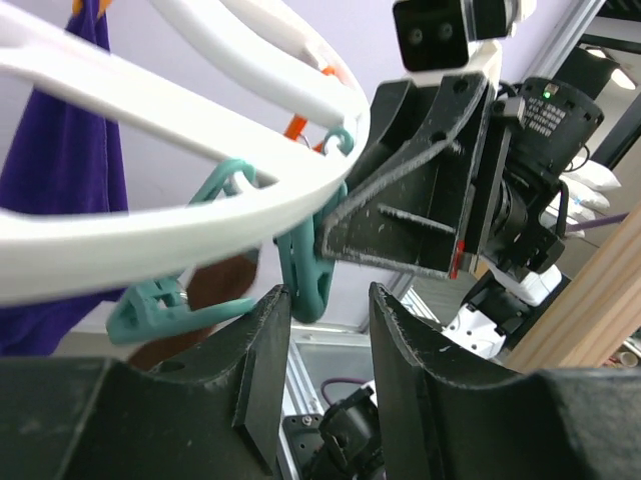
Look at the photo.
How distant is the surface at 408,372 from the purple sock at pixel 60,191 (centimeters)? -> 27.7
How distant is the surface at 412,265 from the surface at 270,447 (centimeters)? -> 11.0
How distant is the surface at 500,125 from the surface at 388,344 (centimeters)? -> 15.1
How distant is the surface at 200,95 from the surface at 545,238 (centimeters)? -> 42.2
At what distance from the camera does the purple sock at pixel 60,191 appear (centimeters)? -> 26.0
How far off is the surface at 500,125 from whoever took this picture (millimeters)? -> 195
